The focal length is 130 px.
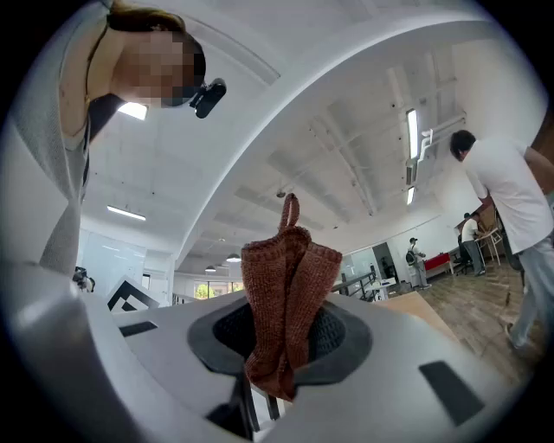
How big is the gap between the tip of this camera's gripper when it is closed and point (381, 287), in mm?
2861

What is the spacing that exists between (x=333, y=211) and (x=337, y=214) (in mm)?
354

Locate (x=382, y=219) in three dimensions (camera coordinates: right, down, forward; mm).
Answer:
(4689, -209, 5143)

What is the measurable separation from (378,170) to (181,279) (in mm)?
10188

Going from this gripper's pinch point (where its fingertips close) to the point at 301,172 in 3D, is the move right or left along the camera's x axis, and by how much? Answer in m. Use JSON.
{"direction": "right", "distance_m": 0.532}

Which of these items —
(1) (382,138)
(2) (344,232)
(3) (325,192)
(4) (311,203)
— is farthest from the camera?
(2) (344,232)

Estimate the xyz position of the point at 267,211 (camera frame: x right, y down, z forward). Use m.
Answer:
(-0.482, -0.447, 4.719)

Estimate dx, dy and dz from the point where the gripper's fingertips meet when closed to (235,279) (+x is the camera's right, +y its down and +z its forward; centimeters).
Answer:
(-284.8, 348.7, 753.7)

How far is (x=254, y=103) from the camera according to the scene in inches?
64.20

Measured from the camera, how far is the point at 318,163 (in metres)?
2.923

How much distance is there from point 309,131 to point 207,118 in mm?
1933

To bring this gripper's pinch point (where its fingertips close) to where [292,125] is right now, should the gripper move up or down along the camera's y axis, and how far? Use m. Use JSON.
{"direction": "up", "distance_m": 0.865}

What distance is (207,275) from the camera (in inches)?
274.68

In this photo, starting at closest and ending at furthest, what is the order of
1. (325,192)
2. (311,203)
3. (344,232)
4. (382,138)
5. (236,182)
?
(236,182) < (382,138) < (325,192) < (311,203) < (344,232)

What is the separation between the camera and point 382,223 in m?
5.130

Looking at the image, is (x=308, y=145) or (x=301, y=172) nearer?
(x=308, y=145)

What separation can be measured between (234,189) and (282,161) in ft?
6.044

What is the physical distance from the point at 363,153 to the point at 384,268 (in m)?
6.283

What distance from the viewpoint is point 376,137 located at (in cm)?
215.5

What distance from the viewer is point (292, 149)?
2.601 m

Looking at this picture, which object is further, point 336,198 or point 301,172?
point 336,198

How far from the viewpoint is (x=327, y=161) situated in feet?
9.395

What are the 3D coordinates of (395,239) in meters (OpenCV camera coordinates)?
(4.942, 0.663, 4.553)

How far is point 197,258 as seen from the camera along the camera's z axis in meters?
7.055

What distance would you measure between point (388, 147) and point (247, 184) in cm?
379.4

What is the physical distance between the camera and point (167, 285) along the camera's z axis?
144.85 inches

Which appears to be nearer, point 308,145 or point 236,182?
point 236,182
